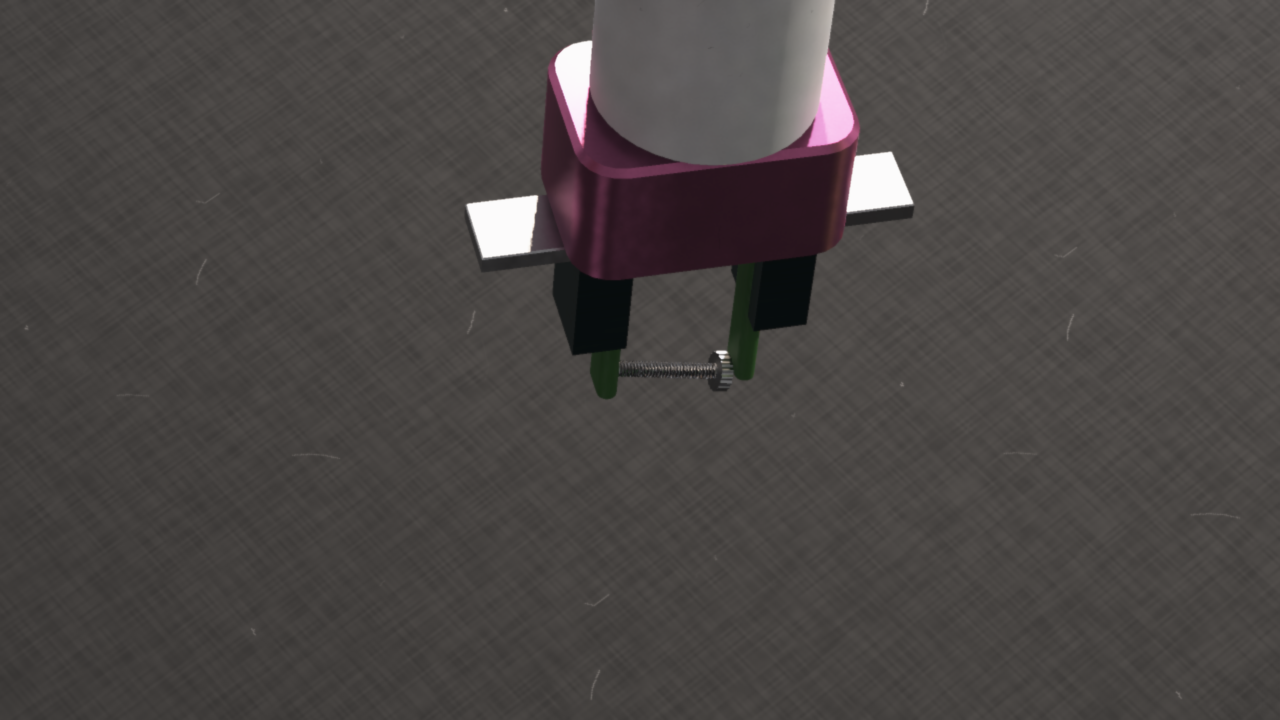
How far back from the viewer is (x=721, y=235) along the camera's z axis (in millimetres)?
1031

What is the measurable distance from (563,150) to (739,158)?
0.052m

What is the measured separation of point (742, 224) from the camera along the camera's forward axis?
1.030 meters

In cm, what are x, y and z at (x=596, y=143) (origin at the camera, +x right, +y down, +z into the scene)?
(-1.2, -5.8, 101.2)

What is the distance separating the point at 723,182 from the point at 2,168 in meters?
0.643

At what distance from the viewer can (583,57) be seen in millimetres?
1035

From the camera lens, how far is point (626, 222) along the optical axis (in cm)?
101.8

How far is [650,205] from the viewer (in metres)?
1.016

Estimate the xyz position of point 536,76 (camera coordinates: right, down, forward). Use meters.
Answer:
(-0.044, -0.122, 1.613)

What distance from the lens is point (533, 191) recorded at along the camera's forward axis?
158.0 cm

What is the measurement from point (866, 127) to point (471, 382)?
20.9 centimetres

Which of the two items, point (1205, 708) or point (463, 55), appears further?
point (463, 55)

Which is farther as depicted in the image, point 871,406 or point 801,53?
point 871,406

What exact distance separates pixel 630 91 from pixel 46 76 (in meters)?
0.669

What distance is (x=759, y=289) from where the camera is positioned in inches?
42.28

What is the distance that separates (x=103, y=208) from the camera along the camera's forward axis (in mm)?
1577

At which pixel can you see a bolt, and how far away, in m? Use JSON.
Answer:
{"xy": [712, 370], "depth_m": 1.112}

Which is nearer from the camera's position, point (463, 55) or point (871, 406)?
point (871, 406)
